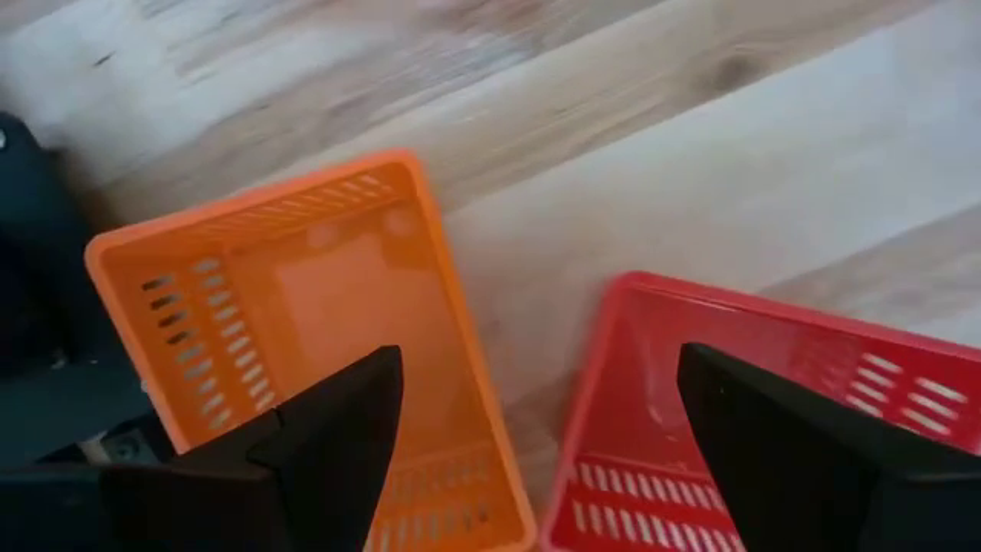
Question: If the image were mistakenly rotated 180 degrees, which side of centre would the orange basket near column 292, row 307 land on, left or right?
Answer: Right.

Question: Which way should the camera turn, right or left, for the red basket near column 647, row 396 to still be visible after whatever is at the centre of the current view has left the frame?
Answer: Right.

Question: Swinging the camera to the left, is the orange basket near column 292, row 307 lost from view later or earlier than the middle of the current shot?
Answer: Later.

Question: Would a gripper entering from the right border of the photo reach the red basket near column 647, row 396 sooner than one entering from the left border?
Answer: Yes.

